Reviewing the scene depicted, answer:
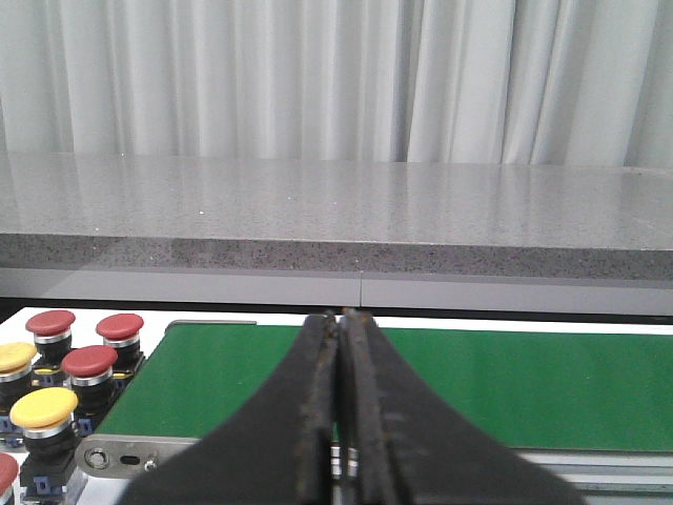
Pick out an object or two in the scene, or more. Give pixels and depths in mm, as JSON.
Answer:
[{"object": "green belt", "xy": [547, 384], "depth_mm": 370}]

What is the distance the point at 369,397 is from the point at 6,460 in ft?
0.960

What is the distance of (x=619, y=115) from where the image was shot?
3.180 feet

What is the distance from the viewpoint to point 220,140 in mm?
1064

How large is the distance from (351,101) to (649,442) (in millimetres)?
821

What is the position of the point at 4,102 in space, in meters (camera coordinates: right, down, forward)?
(-0.668, -0.254, 1.044)

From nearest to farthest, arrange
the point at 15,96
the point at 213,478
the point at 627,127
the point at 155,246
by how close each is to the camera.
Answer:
the point at 213,478
the point at 155,246
the point at 627,127
the point at 15,96

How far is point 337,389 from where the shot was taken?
0.106 metres

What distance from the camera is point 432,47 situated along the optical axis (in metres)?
0.959

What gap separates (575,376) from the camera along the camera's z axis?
0.380m

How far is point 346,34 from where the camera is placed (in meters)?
0.980

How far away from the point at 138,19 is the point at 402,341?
0.864 metres

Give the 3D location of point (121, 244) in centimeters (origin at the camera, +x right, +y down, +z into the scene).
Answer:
(-25.3, 1.8, 60.8)

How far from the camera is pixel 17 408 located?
327 millimetres

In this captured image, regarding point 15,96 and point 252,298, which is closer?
point 252,298

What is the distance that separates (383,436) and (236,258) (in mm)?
556

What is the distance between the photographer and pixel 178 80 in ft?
3.372

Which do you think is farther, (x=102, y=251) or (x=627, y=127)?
(x=627, y=127)
